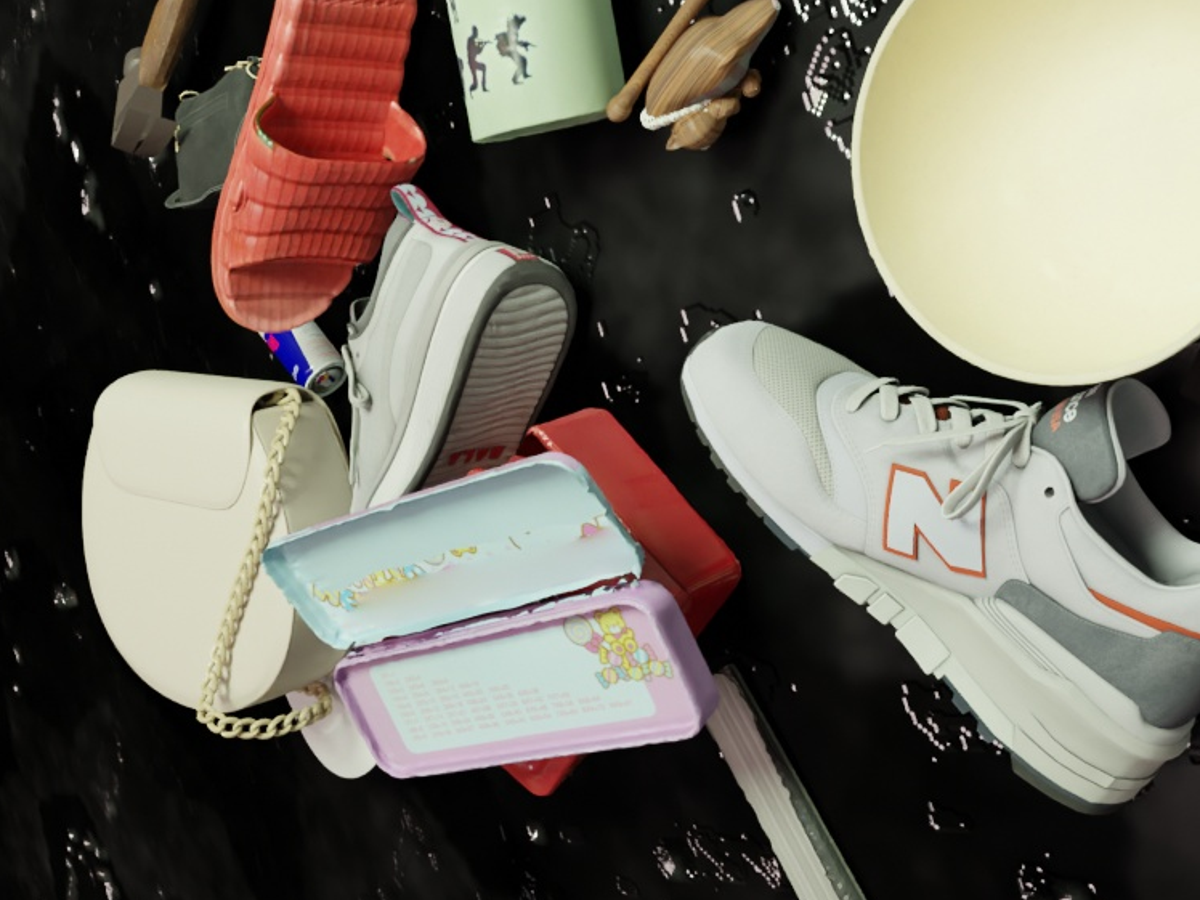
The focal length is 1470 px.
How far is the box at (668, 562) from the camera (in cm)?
76.2
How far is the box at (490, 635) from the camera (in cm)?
70.8
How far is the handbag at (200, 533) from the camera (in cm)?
93.0
